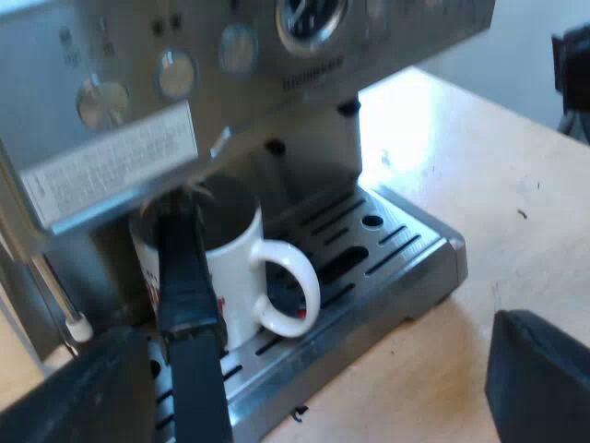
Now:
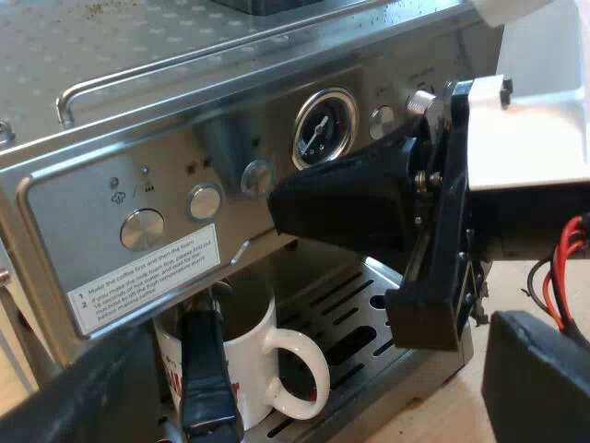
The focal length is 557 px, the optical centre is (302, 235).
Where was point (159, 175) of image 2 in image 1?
[120, 35]
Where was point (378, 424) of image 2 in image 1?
[370, 343]
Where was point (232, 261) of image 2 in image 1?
[212, 155]
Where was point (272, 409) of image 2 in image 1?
[260, 327]
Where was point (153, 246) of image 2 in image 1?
[118, 127]
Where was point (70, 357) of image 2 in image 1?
[31, 254]
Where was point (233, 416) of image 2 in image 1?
[216, 321]
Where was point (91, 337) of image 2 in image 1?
[54, 232]
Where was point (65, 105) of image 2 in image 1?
out of view
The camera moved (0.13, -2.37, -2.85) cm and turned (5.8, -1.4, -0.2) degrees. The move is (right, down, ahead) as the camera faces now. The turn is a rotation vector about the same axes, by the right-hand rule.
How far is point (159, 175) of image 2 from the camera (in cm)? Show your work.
Same point in image 1: (120, 35)
Lens distortion: small
Without the rotation = (120, 35) rotated by (-5.8, 1.4, 0.2) degrees = (141, 97)
Disparity in y = 97 − 175 = -78 px
Pixels from centre = 97 − 235 = -138 px
Depth = (focal length × move down − pixels from centre × move ahead) / disparity = (557 × (-2.37) − (-138) × (-2.85)) / (-78) = (-1320.09 − 393.3) / (-78) = -1713.39 / (-78) = 22.0 cm
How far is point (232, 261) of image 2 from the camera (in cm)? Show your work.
Same point in image 1: (212, 155)
Lens distortion: small
Without the rotation = (212, 155) rotated by (-5.8, 1.4, 0.2) degrees = (227, 212)
Disparity in y = 212 − 261 = -49 px
Pixels from centre = 212 − 235 = -23 px
Depth = (focal length × move down − pixels from centre × move ahead) / disparity = (557 × (-2.37) − (-23) × (-2.85)) / (-49) = (-1320.09 − 65.55) / (-49) = -1385.64 / (-49) = 28.3 cm
